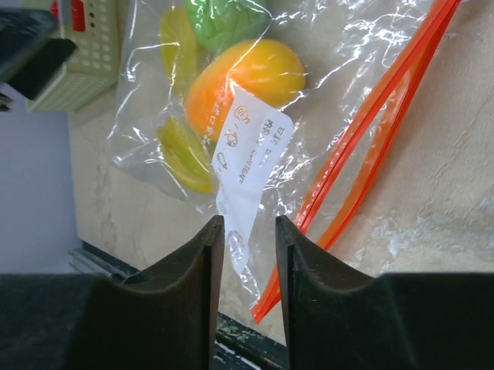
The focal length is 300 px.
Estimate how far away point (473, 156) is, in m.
0.168
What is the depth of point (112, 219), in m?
0.562
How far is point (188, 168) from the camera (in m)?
0.286
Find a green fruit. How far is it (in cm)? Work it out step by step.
Location: (221, 23)
Opposite edges: (192, 26), (268, 26)
Apparent size = 268 - 192 = 76 px
True size: about 6.0 cm
Distance = focal length * true size / apparent size = 300 * 6.0 / 76 = 23.7 cm
